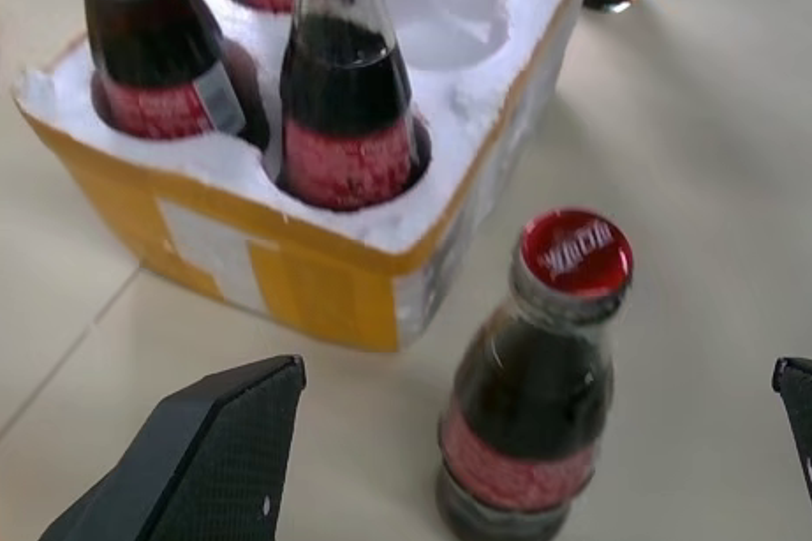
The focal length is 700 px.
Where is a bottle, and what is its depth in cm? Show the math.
Location: (532, 386)
Endpoints: (464, 356), (610, 403)
Size in the image = sqrt((610 - 464)^2 + (403 - 356)^2) = 153 px
True size ≈ 4.4 cm
Distance from the camera = focal length * true size / size in the image = 700 * 4.4 / 153 = 20.1 cm
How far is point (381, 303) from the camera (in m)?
0.275
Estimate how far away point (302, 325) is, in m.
0.311
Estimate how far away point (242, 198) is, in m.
0.243
